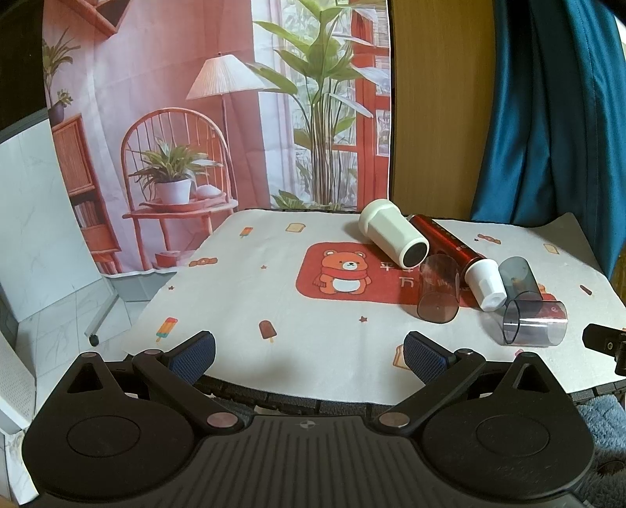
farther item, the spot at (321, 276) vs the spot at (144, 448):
The spot at (321, 276)
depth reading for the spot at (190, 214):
935 mm
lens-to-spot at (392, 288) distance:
477 mm
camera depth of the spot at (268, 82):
702 mm
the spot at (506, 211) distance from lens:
642 mm
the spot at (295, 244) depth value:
611 mm
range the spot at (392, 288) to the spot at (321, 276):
126 mm
